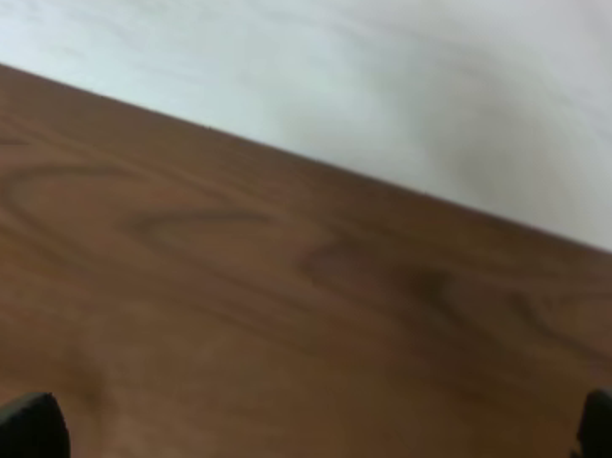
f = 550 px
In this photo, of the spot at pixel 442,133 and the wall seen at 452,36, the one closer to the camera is the wall seen at 452,36.
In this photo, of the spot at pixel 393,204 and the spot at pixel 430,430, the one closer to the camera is the spot at pixel 430,430.
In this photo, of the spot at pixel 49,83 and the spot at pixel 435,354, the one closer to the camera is the spot at pixel 435,354.
